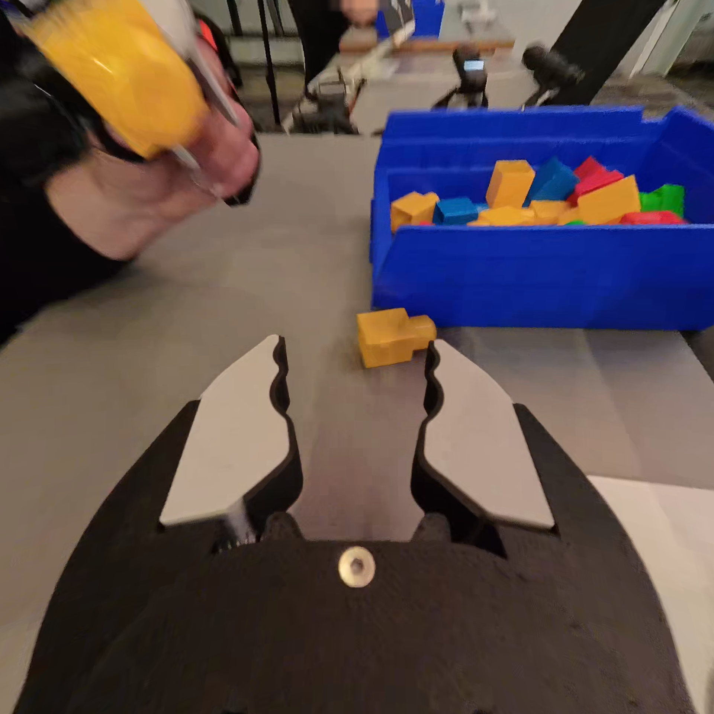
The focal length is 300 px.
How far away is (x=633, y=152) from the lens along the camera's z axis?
0.313m

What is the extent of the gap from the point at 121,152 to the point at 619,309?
0.362m

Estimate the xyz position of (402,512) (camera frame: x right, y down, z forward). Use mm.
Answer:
(27, 92, 178)

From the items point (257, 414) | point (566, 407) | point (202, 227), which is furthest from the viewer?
point (202, 227)

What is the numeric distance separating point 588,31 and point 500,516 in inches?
54.32

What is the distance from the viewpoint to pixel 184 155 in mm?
158

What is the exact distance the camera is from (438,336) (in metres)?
0.257

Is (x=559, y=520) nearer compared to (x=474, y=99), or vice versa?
(x=559, y=520)

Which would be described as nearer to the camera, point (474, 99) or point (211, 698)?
point (211, 698)

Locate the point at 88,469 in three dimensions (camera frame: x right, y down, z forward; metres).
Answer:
(-0.175, 0.074, 0.196)

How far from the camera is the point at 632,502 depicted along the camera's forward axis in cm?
17.5

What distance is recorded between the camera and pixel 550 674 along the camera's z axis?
4.0cm

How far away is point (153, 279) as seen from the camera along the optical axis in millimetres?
311

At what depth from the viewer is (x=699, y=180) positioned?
26.4 cm

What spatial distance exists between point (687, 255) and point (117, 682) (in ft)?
0.970

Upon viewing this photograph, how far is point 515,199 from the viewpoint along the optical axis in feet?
1.043

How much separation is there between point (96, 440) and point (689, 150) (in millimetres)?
547
